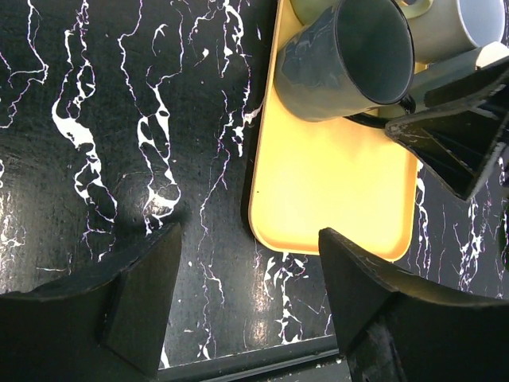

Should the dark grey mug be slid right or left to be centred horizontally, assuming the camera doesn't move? left
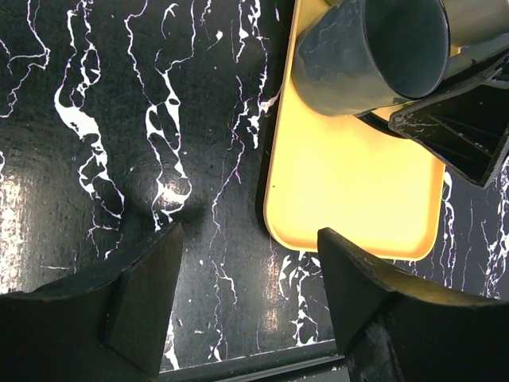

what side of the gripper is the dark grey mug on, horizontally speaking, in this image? right
